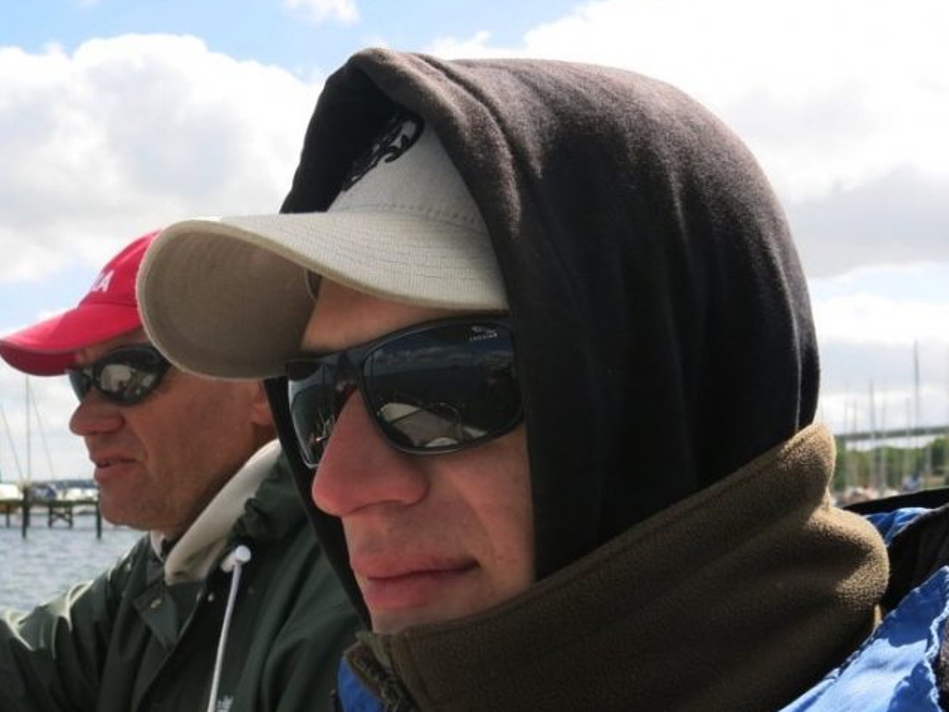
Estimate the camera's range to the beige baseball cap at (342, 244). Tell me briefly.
It's 0.851 meters away.

